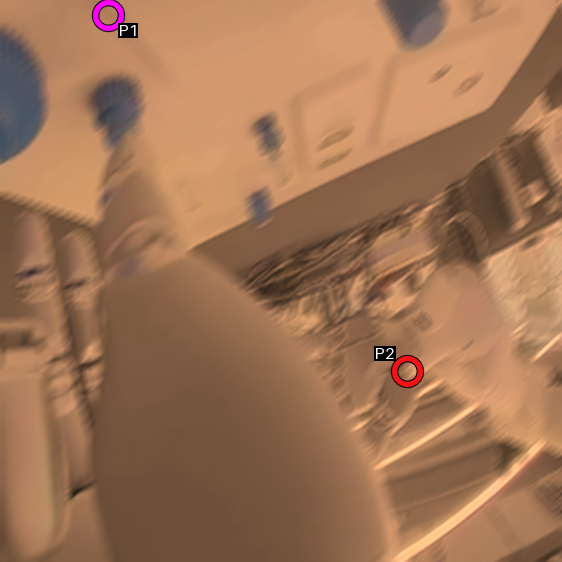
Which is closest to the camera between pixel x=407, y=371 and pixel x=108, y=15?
pixel x=108, y=15
